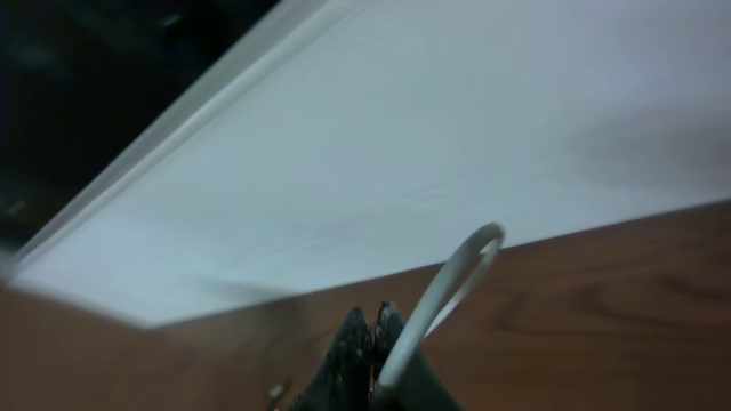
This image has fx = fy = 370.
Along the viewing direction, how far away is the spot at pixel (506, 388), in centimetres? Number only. 39.5
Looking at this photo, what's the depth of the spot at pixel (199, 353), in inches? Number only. 32.6
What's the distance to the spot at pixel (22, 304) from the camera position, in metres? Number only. 0.896
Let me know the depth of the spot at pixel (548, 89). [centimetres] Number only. 28.9
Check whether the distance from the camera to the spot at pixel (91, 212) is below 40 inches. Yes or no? Yes
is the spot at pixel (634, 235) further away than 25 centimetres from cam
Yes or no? Yes
